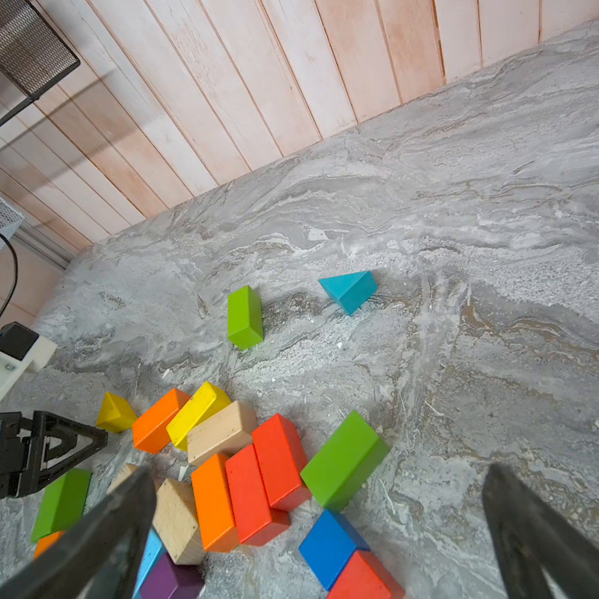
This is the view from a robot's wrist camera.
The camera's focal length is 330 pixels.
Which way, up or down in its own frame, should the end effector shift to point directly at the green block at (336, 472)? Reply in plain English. To aim directly at the green block at (336, 472), the end effector must shift, in its own frame, down.
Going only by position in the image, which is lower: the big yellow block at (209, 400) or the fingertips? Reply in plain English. The fingertips are lower in the image.
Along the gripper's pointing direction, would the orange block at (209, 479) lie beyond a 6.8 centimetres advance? Yes.
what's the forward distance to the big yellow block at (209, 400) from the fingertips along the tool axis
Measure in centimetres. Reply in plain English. The approach-axis offset between the TCP and the big yellow block at (209, 400) is 19.1 centimetres.
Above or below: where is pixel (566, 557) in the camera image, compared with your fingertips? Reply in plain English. Pixel (566, 557) appears below the fingertips in the camera image.
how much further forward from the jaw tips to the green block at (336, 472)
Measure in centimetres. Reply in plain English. To be level with the green block at (336, 472), the gripper must still advance 9.9 centimetres.
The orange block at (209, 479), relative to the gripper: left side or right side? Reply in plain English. Compared with the jaws, the orange block at (209, 479) is off to the left.
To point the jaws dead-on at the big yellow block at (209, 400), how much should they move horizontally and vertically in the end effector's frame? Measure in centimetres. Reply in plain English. Aligning the claw with the big yellow block at (209, 400) in the gripper's frame takes 11.4 centimetres to the left and 14.8 centimetres down.
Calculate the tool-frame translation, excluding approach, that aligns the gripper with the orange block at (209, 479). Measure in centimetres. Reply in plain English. Aligning the claw with the orange block at (209, 479) in the gripper's own frame takes 9.6 centimetres to the left and 16.8 centimetres down.
